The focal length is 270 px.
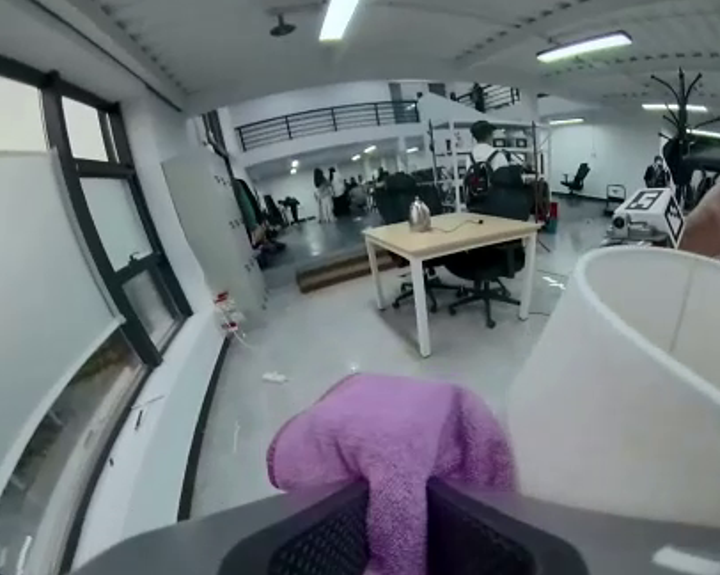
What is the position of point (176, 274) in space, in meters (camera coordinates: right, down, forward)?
(-1.783, -0.189, 2.431)

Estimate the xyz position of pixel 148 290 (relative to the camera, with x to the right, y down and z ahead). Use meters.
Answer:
(-1.878, -0.053, 2.120)

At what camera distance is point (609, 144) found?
3.863 metres

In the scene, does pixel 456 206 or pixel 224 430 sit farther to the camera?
pixel 456 206

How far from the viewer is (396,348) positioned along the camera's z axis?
191.9 cm

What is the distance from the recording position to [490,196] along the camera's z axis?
6.807 feet

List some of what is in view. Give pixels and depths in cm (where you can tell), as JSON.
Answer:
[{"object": "cloth", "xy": [391, 435]}, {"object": "lamp", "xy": [678, 382]}, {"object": "desk", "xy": [451, 240], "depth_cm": 153.3}]

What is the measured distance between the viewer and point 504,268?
1747 mm

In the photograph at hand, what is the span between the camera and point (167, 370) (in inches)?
63.99

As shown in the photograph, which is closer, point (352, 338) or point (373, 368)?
point (373, 368)

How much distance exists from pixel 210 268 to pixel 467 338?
2394 millimetres

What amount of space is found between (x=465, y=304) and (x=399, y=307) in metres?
0.609

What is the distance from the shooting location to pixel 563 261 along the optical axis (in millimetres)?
2758

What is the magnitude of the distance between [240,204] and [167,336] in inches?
89.35

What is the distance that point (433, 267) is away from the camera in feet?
7.053

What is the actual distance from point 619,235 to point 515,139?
4.404 m

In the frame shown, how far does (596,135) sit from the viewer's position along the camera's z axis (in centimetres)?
405.4

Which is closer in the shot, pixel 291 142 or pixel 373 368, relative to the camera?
pixel 373 368
